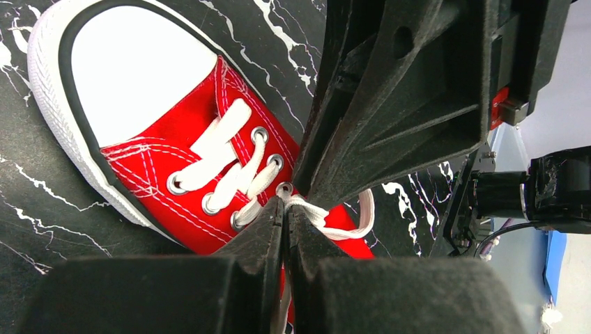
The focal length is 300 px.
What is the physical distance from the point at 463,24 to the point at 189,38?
10.5cm

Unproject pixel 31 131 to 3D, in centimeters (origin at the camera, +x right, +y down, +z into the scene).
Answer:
(-10.8, -1.6, 12.4)

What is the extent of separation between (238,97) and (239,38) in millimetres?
73

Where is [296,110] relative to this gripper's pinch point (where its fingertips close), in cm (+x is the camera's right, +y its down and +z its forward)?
(0.7, -6.1, 7.2)

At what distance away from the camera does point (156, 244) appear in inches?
6.02

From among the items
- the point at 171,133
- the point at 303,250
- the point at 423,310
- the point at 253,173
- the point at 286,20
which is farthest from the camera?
the point at 286,20

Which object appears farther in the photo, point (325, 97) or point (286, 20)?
point (286, 20)

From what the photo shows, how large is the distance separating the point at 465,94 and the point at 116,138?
13.1 cm

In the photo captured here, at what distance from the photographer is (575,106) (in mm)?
533

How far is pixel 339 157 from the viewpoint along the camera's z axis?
120mm

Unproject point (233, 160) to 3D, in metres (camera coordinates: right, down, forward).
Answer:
(-0.026, -0.004, 0.140)

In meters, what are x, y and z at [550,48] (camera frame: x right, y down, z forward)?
(0.089, -0.042, 0.101)

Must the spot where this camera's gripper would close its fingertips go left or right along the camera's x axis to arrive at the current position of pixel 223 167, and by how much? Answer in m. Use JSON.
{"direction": "left", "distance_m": 0.027}

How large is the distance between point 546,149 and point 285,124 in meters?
0.664

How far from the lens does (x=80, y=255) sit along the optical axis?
0.132m

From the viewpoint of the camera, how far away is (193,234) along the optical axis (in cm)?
12.5

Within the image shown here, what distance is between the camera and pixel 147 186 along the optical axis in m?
0.114

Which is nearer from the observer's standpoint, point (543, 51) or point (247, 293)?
point (247, 293)

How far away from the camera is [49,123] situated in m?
0.110

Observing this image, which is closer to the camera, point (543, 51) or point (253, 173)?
point (543, 51)

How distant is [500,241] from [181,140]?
56.0 cm

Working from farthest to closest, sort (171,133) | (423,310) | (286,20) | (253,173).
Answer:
(286,20) > (253,173) > (171,133) > (423,310)

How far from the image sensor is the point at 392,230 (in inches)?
11.46

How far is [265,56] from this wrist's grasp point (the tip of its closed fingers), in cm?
11.3

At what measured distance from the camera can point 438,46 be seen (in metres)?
0.106

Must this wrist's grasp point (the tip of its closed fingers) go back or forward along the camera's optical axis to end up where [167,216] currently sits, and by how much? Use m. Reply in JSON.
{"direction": "back", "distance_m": 0.029}

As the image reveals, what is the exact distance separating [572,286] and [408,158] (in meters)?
1.001
